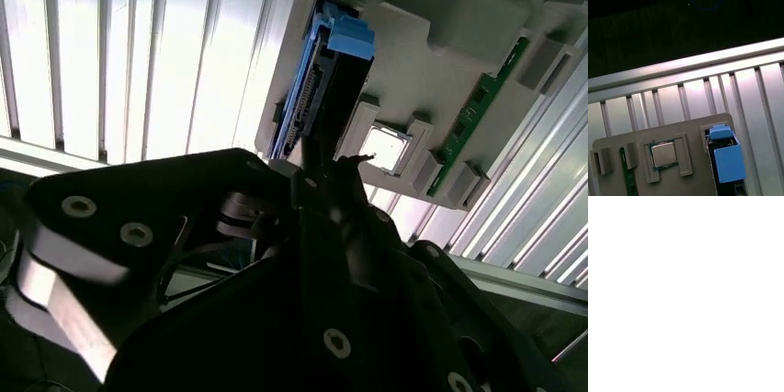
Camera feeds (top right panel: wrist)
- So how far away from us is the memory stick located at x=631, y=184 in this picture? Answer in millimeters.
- 291 mm
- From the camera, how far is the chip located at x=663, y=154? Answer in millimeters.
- 300 mm
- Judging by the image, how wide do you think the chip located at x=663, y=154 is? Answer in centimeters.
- 3.2 cm
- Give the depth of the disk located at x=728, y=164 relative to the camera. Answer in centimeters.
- 16.3 cm
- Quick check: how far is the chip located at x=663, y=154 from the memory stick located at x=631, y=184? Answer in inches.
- 2.3 in
